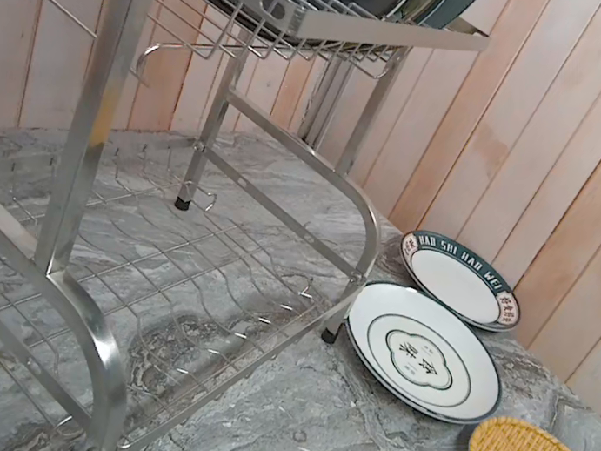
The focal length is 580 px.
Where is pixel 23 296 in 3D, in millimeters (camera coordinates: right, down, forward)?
(-218, 53, 521)

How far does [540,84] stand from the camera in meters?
0.813

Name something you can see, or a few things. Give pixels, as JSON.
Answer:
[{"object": "dark band", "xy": [460, 279]}]

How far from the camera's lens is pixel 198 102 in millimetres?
889

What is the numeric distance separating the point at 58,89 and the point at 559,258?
2.280ft

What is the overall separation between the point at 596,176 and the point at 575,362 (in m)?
0.259

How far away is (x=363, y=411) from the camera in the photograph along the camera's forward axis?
56.6cm

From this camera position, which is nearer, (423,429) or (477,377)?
(423,429)

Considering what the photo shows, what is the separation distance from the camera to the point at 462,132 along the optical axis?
90.2 cm

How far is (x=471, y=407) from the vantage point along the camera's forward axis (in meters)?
0.617

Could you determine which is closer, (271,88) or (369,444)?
(369,444)

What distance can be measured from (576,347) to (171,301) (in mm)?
581

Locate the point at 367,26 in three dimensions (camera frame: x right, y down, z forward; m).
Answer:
(0.034, -0.091, 0.282)

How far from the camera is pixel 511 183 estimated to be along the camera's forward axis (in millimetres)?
855

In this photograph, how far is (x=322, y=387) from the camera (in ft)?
1.868

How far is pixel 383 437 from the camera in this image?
54.8 centimetres

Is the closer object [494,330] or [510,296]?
[494,330]

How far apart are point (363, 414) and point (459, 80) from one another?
0.544m
